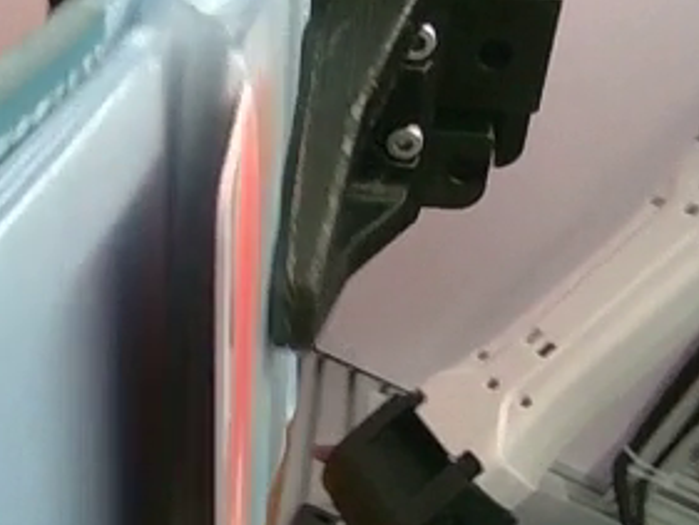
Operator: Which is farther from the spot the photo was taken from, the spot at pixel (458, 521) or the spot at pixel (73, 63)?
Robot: The spot at pixel (458, 521)
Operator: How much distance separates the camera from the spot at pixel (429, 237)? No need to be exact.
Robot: 780 millimetres
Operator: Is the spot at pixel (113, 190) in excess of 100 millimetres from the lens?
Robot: No
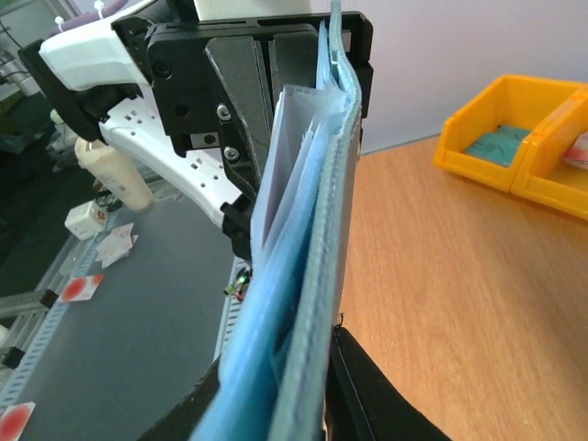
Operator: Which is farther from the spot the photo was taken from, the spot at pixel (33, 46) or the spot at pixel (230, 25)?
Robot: The spot at pixel (33, 46)
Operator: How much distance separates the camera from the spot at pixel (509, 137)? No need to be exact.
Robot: 555 millimetres
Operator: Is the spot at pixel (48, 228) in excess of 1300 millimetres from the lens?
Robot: Yes
